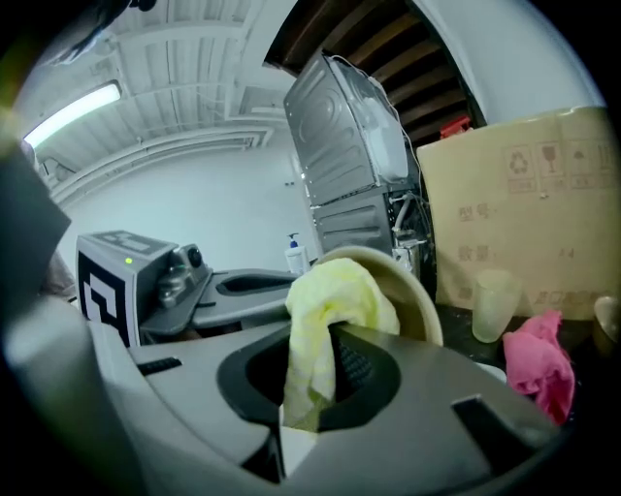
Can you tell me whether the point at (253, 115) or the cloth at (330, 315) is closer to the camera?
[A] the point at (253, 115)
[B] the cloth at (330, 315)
B
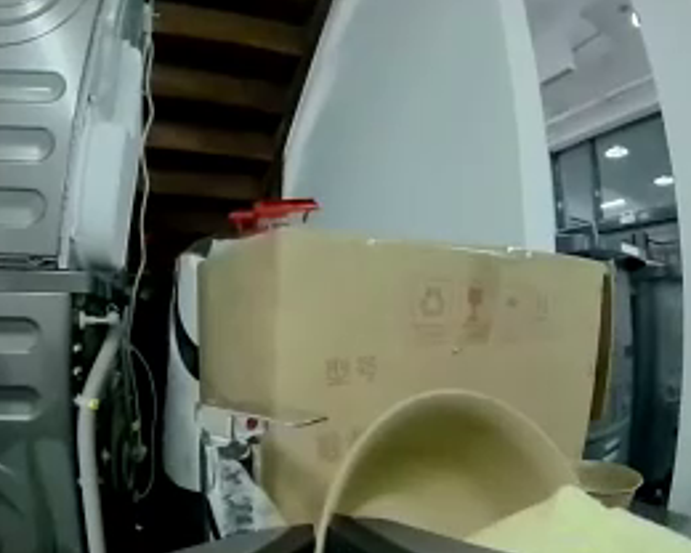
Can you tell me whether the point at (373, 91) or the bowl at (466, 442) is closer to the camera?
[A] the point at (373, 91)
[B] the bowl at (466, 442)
B
